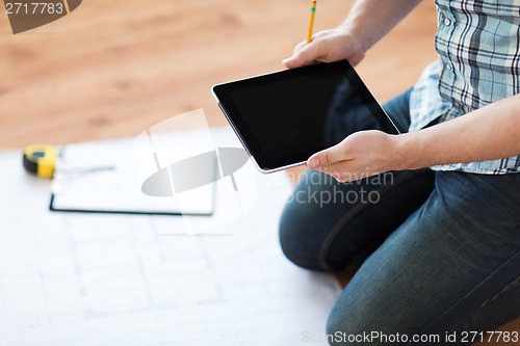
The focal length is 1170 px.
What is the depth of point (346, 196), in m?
1.944
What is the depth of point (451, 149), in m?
1.680
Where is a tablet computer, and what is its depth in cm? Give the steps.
Location: (300, 112)
Endpoints: (227, 118), (377, 104)
Size in pixels = √((377 - 227)² + (118 - 104)²) = 151 px
Physical size ≈ 23.3 cm
Depth = focal length · physical size / size in pixels = 1170 · 23.3 / 151 = 180.5 cm
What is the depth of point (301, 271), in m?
2.038
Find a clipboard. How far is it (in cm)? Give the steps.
Location: (118, 184)
Endpoints: (55, 171), (213, 201)
Size in pixels = √((213 - 55)² + (201 - 171)²) = 161 px
Physical size ≈ 29.6 cm
Depth = focal length · physical size / size in pixels = 1170 · 29.6 / 161 = 215.1 cm
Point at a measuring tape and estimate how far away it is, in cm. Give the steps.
Location: (41, 160)
Endpoints: (24, 154), (55, 165)
Size in pixels = √((55 - 24)² + (165 - 154)²) = 33 px
Physical size ≈ 6.1 cm
Depth = focal length · physical size / size in pixels = 1170 · 6.1 / 33 = 216.3 cm
